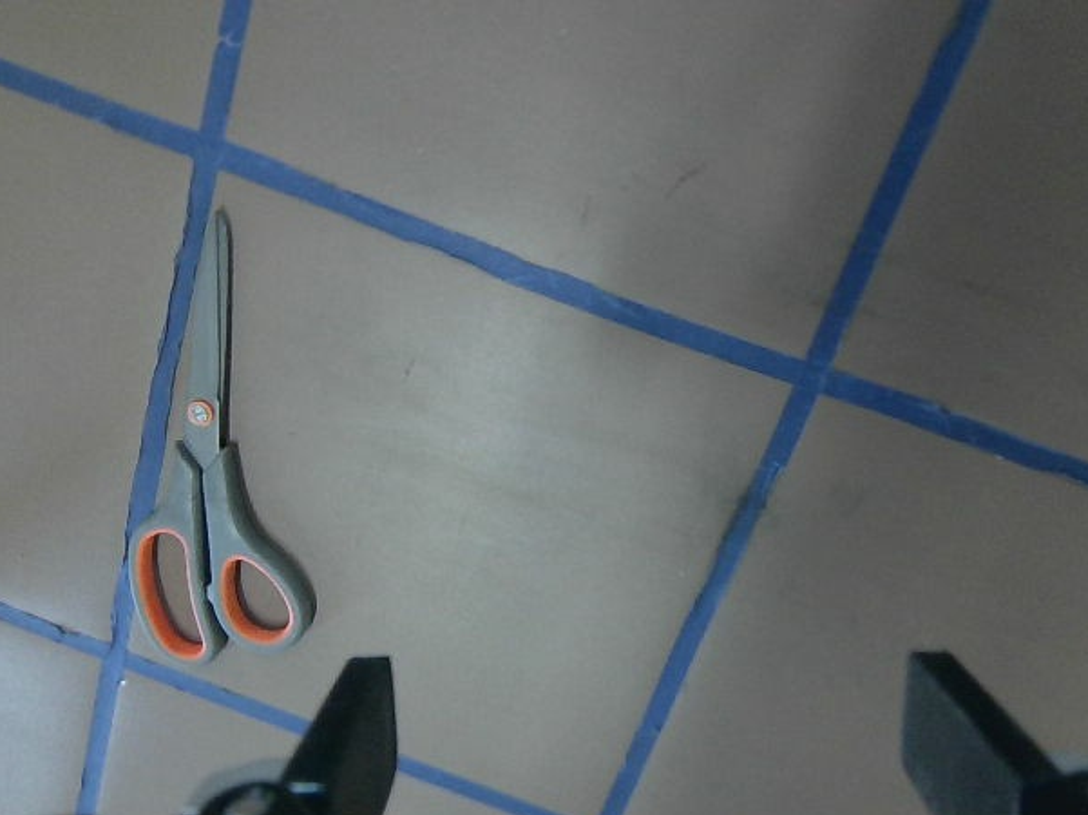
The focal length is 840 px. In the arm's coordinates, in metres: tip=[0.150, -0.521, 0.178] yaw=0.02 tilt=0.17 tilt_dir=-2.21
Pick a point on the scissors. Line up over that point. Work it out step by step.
Scissors: pixel (205, 517)
Going straight down, the gripper lands at: (658, 473)
Offset right in the picture ≈ -0.193 m
Offset up in the picture ≈ -0.023 m
Picture right, in the arm's axes = (cos(yaw), sin(yaw)) = (cos(0.02), sin(0.02)) = (1.000, 0.020)
Picture up, in the arm's axes = (-sin(yaw), cos(yaw)) = (-0.020, 1.000)
Move = offset right × picture right + offset up × picture up = -0.193 × (1.000, 0.020) + (-0.023) × (-0.020, 1.000) = (-0.193, -0.027) m
New position = tip + move = (0.150, -0.521) + (-0.193, -0.027) = (-0.043, -0.548) m
Length of the move = √((-0.193)² + (-0.027)²) = 0.195 m
Lined up before the move (within 0.02 m)? 0.195 ≥ 0.02, so no
